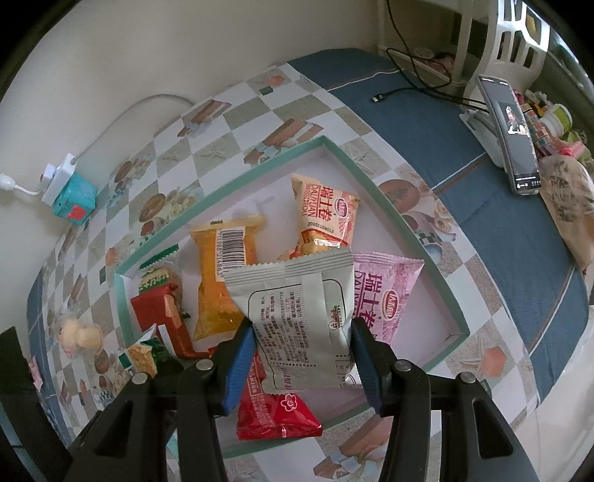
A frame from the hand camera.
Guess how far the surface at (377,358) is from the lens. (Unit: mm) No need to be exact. Approx. 77 mm.
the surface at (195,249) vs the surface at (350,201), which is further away The surface at (195,249).
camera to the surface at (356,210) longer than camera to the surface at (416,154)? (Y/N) N.
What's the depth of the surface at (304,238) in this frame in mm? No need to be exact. Approx. 167 mm.
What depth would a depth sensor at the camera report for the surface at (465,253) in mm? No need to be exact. Approx. 179 mm.
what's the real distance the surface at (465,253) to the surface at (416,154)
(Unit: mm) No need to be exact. Approx. 126 mm.
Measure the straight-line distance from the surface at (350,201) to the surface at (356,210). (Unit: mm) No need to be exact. Approx. 11 mm.
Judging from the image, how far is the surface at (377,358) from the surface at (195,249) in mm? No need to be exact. Approx. 210 mm.
